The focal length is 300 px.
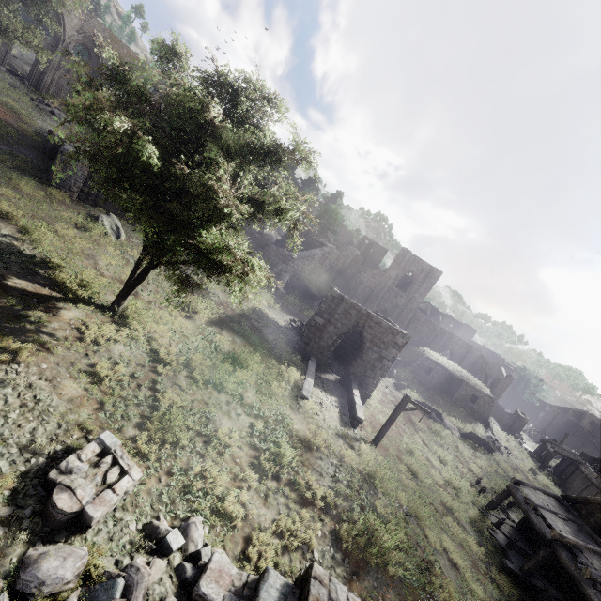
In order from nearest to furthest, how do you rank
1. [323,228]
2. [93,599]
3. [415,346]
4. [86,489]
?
[93,599] → [86,489] → [415,346] → [323,228]

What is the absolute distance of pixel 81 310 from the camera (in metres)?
10.8

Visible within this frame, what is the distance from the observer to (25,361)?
7.74 m

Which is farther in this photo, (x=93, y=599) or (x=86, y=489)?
(x=86, y=489)

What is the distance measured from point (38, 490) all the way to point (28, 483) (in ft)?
0.83

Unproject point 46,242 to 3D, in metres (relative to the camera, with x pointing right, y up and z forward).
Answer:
(-10.65, 2.42, 12.59)

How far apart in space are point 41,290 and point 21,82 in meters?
34.7

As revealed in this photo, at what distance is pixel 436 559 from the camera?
10633mm

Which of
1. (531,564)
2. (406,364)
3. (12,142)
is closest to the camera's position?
(531,564)

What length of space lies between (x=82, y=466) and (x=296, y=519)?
6060mm

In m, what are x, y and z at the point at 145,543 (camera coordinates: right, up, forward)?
(-3.25, -5.07, 6.28)

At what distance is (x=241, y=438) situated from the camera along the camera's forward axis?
35.1 ft

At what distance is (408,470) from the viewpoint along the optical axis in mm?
16984

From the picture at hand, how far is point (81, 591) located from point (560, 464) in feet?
157

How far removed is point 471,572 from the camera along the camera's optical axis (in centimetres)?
1266

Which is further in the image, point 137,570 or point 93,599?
point 137,570

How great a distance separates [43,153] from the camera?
1988 cm

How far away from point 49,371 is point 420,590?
41.2 ft

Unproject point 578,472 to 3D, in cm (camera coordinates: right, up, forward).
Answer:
(2816, -1743, 3039)

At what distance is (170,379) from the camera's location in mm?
10922

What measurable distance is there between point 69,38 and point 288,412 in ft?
141

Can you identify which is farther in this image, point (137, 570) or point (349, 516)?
point (349, 516)

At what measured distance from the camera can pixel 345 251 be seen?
3934cm
